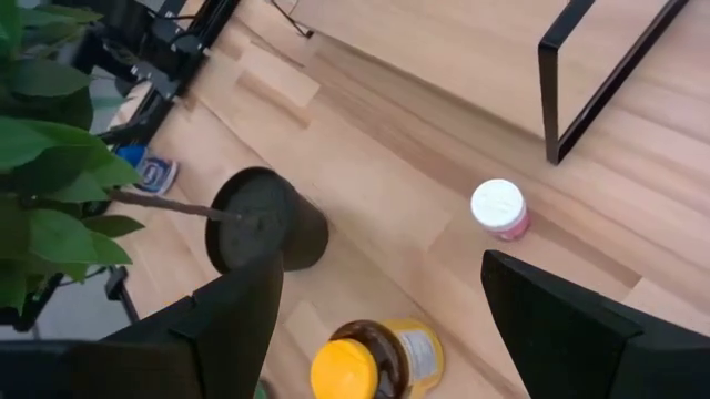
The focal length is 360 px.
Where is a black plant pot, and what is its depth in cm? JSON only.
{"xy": [266, 226], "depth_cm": 37.9}
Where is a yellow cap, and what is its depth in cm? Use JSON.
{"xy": [372, 360], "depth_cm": 24.4}
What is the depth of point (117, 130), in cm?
69.0
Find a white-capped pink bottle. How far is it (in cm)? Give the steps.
Position in the image: (496, 208)
Edges: (483, 228), (520, 191)
Size in the image = sqrt((520 - 483)**2 + (228 - 191)**2) = 52 px
Real size ~ 3.9 cm
Depth = focal length * real size / size in the image = 360 * 3.9 / 52 = 27.0 cm
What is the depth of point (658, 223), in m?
0.287
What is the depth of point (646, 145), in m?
0.304
